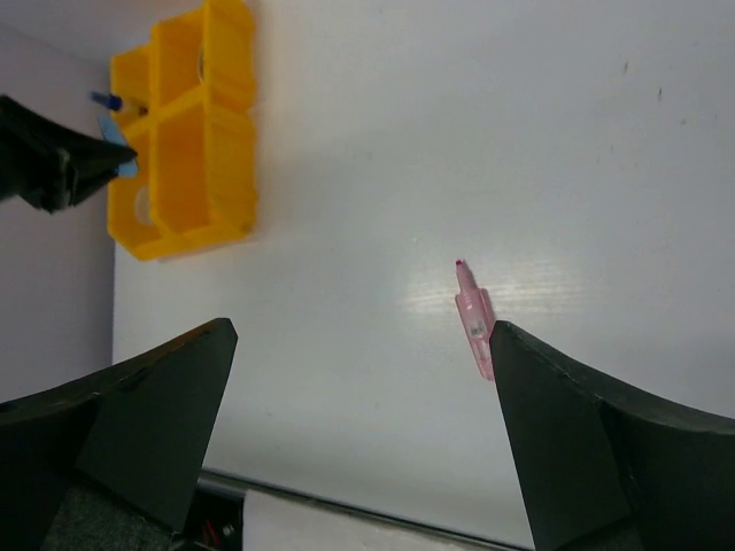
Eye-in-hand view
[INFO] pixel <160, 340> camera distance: 70.2 centimetres
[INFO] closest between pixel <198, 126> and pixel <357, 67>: pixel <357, 67>
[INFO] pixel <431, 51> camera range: 46.7 centimetres
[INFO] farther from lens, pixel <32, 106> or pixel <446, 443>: pixel <32, 106>
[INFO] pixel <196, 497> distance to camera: 60.6 centimetres
